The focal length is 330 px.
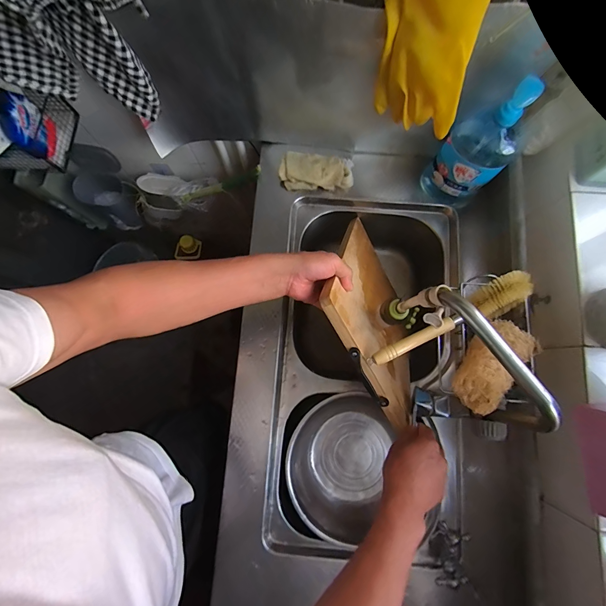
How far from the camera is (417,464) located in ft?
1.399

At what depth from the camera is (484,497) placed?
0.694m

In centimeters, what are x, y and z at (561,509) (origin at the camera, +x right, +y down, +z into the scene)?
(38.8, 30.9, 49.0)

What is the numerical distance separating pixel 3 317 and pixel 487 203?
87.3cm

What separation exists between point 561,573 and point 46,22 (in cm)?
109.7

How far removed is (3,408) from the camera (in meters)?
0.226

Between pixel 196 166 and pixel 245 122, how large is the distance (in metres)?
0.338

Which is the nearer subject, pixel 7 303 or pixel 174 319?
pixel 7 303

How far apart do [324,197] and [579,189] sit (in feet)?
1.498

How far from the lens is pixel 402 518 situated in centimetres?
38.7

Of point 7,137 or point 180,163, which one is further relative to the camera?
point 180,163

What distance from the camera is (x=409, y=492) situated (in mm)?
405

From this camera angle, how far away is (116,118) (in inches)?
31.97

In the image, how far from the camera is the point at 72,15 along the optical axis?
0.442m

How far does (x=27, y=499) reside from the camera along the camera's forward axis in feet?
0.677

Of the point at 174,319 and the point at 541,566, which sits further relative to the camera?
the point at 541,566

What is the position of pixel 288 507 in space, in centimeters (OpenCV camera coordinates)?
(-2.9, 39.5, 63.2)

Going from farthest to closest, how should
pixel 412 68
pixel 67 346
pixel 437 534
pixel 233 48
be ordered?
pixel 437 534 → pixel 233 48 → pixel 412 68 → pixel 67 346

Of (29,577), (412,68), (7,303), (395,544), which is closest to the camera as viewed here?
(29,577)

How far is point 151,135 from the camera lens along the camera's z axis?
0.707 metres

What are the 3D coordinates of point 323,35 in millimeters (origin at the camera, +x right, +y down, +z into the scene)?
(28, -370, 451)

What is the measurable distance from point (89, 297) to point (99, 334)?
0.140 feet

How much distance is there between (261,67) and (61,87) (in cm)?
34.9
